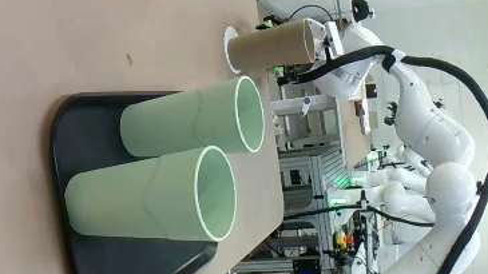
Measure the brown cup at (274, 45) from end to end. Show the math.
Physical span ≈ 17.8 cm
Endpoints: (227, 53), (314, 40)
Span in pixels = sqrt((314 - 227)^2 + (53 - 40)^2) = 88 px
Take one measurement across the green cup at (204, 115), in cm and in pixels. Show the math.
Physical span ≈ 17.2 cm
Endpoints: (120, 119), (263, 113)
Span in pixels = sqrt((263 - 120)^2 + (119 - 113)^2) = 143 px
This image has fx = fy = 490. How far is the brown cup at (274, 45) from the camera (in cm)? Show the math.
Distance from the camera = focal length * physical span / span in pixels = 490 * 17.8 / 88 = 99.1 cm
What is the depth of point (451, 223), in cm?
97.1
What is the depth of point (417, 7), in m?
4.58
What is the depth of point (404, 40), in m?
4.65
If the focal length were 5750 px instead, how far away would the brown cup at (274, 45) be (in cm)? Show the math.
Distance from the camera = focal length * physical span / span in pixels = 5750 * 17.8 / 88 = 1163.1 cm
